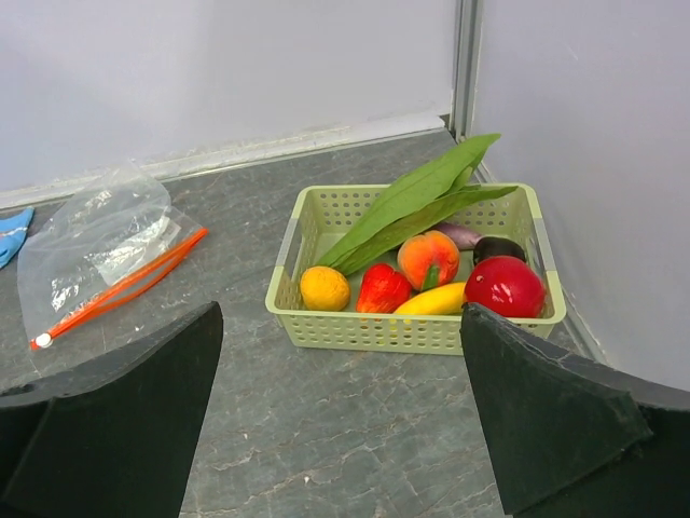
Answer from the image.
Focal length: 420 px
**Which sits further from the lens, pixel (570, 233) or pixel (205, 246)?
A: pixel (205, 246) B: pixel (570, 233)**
A

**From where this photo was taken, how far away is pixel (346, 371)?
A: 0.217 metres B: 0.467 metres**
B

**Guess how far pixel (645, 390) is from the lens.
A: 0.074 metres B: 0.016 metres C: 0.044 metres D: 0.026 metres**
A

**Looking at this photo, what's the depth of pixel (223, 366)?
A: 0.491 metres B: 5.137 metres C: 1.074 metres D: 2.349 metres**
A

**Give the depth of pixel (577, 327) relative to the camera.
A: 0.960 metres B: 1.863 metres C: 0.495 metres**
C

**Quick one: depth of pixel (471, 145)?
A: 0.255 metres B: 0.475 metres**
B

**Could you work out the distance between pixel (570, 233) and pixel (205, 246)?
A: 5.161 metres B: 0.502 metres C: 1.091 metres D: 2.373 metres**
B

